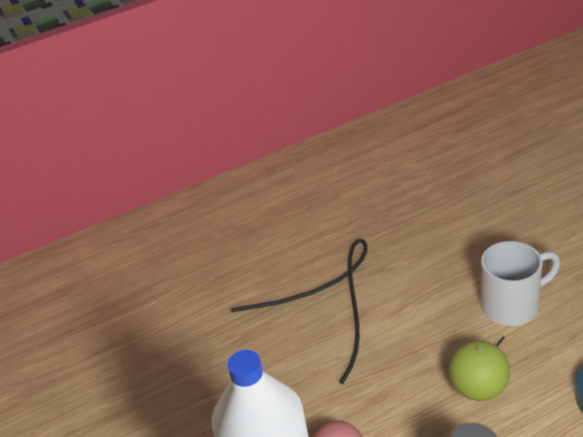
the surface at (235, 363) range from camera (meters) ... 0.8
viewer distance to the mug @ (514, 294) (meters) ... 1.2
the surface at (310, 10) observed depth (meters) ... 1.4
the surface at (98, 66) camera distance (meters) ... 1.3
the surface at (517, 292) distance from lens (meters) ... 1.1
the surface at (580, 225) / the surface at (377, 142) distance (meters) ... 0.4
